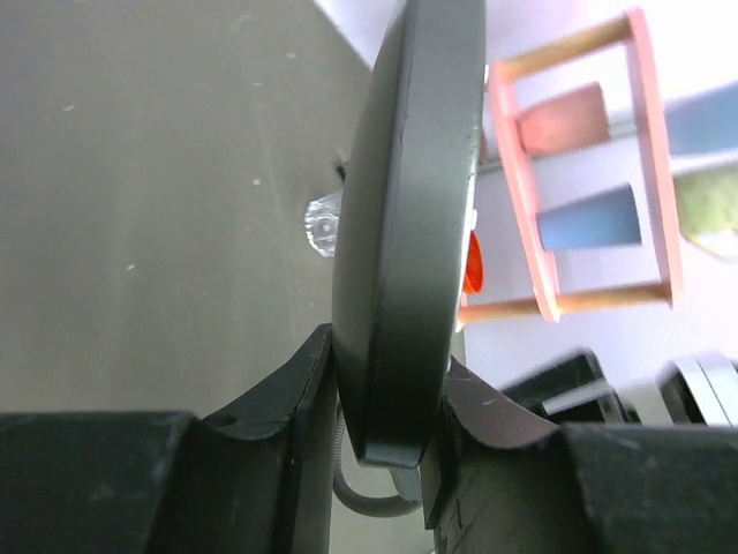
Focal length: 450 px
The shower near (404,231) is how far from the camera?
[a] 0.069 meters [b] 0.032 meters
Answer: a
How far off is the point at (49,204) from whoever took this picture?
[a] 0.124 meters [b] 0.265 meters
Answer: b
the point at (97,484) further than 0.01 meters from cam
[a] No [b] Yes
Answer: b
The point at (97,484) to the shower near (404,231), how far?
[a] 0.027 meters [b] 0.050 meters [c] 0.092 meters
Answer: b
